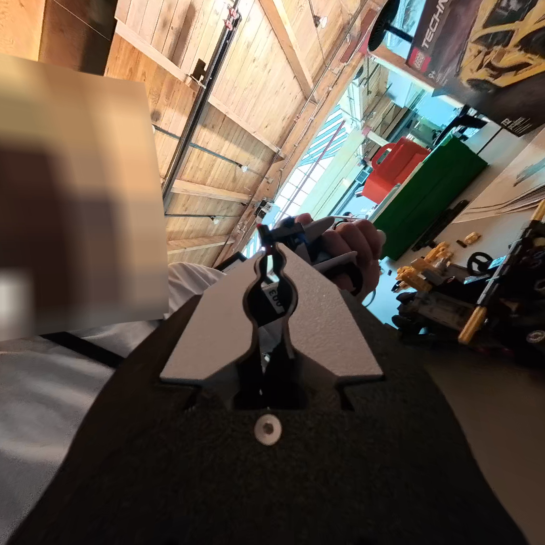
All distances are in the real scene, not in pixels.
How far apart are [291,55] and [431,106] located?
3.054 m

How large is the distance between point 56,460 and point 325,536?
0.949ft

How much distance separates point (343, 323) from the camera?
81 mm

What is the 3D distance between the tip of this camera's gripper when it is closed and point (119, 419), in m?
0.115

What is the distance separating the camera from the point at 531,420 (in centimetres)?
10.7

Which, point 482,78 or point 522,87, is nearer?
point 522,87

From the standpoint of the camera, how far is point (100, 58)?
1.616m

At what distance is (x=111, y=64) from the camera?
2074 mm

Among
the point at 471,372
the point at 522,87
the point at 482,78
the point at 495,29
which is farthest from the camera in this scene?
the point at 482,78

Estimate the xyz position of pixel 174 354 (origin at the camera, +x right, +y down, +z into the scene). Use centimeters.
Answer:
(-3.0, 2.5, 7.0)

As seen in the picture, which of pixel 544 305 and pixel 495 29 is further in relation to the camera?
pixel 495 29

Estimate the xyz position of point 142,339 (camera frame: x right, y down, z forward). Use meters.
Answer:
(-0.184, 0.094, 0.322)

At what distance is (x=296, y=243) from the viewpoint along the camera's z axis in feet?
0.493

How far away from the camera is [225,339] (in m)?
0.075

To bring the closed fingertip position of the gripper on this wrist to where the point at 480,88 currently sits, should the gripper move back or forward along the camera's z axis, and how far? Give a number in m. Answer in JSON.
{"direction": "forward", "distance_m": 0.242}

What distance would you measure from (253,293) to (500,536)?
0.280 feet

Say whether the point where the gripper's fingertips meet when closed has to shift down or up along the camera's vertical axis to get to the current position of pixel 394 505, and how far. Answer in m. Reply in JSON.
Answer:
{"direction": "down", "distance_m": 0.056}

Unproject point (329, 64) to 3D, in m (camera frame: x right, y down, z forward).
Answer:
(1.047, -3.850, 4.228)

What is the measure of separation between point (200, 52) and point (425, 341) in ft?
11.965

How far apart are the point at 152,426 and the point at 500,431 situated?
0.528 ft

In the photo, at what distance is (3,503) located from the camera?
17.9cm

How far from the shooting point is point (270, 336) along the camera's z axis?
0.461 m

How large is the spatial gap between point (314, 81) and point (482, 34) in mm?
5722

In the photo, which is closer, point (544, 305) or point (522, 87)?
point (544, 305)

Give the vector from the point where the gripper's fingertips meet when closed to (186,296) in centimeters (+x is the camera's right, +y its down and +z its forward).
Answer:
(-15.7, 5.9, 26.6)

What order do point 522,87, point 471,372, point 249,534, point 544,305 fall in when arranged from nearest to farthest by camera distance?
1. point 249,534
2. point 544,305
3. point 471,372
4. point 522,87

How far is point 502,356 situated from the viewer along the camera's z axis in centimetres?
14.2
